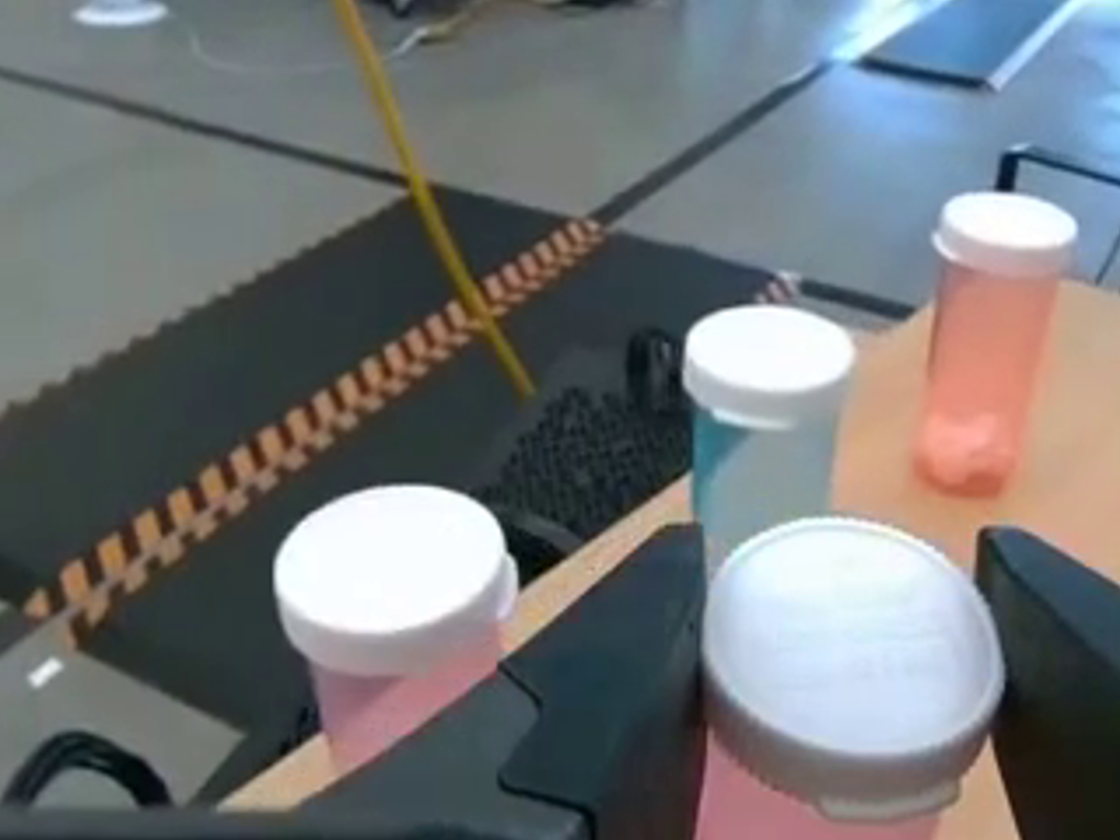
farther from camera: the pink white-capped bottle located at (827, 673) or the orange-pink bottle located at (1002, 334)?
orange-pink bottle
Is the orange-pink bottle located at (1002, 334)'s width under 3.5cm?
yes
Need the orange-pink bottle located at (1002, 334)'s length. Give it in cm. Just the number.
6.5
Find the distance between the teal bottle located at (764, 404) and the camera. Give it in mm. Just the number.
170
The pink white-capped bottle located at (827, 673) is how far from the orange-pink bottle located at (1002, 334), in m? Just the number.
0.153
